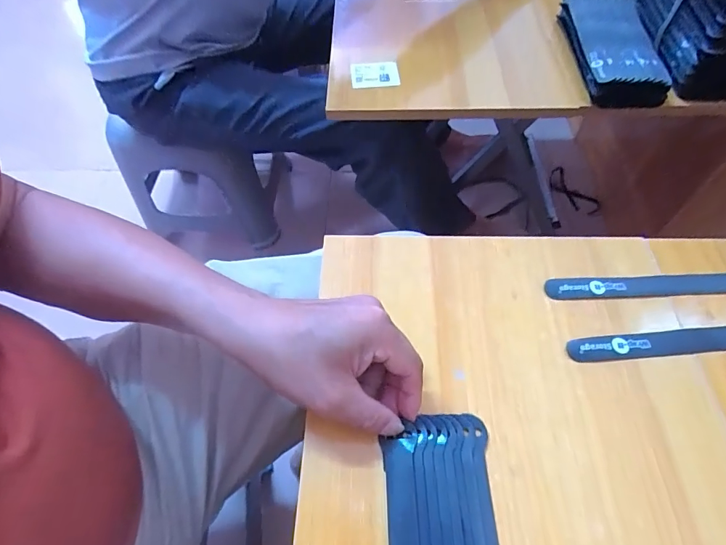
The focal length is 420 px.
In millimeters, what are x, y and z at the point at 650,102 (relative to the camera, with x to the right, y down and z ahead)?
(335, -198, 473)

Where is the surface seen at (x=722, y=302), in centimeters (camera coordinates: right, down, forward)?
(30.8, 2.6, 34.8)

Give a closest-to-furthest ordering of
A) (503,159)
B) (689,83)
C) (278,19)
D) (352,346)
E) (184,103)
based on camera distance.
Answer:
(352,346) < (689,83) < (184,103) < (278,19) < (503,159)

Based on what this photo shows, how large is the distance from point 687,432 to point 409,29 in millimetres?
677

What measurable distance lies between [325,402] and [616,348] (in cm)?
23.2

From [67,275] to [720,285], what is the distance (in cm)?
51.3

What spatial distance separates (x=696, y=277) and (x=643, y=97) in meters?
0.238

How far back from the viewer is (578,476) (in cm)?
27.9

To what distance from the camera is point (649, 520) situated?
0.868 feet

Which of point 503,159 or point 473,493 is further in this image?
point 503,159

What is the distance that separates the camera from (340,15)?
684 mm

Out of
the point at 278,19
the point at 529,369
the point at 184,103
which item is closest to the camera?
the point at 529,369

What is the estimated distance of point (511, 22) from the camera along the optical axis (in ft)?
2.449

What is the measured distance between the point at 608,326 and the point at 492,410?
124 millimetres

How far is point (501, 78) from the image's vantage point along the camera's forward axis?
870 millimetres

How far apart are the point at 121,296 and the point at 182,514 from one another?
0.193m

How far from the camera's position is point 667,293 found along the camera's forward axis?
352mm

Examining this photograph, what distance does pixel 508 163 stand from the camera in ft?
3.772

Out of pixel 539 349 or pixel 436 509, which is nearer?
pixel 436 509

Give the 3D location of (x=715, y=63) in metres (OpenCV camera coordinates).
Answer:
(0.396, -0.234, 0.452)

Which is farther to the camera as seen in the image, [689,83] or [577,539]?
[689,83]

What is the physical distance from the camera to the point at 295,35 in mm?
847

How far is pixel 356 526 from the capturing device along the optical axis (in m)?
0.269
